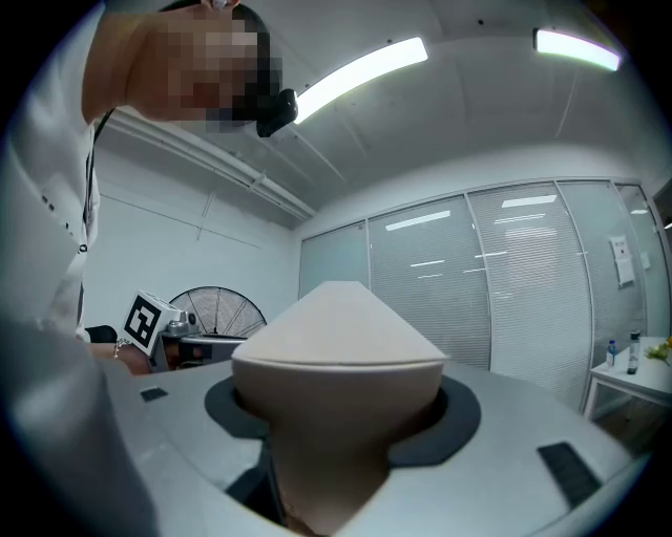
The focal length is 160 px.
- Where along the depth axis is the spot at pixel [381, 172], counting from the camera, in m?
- 1.85 m
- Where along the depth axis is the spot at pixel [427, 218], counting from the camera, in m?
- 1.43 m
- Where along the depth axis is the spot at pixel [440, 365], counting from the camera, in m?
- 0.06 m
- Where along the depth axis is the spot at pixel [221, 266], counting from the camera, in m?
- 1.62 m
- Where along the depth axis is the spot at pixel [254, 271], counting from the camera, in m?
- 1.96 m
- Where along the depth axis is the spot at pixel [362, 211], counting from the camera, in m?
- 1.89 m
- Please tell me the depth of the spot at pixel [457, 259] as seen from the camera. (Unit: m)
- 1.22 m
